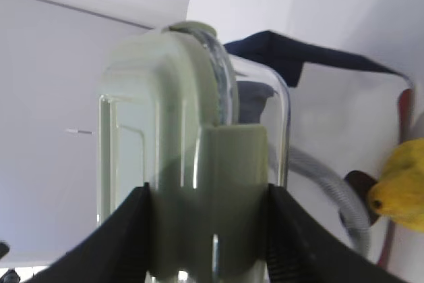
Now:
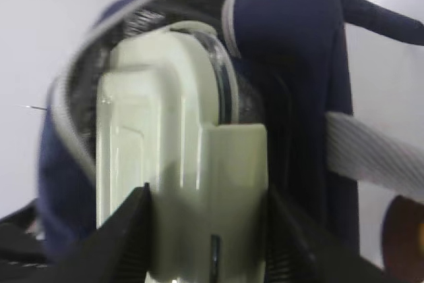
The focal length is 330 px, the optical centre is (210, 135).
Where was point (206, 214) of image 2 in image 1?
moved
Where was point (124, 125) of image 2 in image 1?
moved
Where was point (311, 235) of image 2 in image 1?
on the gripper
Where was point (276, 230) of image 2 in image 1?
on the gripper
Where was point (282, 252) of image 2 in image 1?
on the gripper
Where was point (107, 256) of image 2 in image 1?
on the gripper
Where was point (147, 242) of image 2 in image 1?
on the gripper
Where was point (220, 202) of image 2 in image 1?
moved
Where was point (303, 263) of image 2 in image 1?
on the gripper
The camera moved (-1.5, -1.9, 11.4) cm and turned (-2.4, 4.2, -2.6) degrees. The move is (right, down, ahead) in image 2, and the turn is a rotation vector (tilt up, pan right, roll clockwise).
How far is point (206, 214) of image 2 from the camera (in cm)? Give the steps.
Same point in image 1: it moved, so can't triangulate
Depth ≈ 9.4 cm
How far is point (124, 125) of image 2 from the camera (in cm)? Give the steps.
Same point in image 1: it moved, so can't triangulate
Depth ≈ 12.7 cm
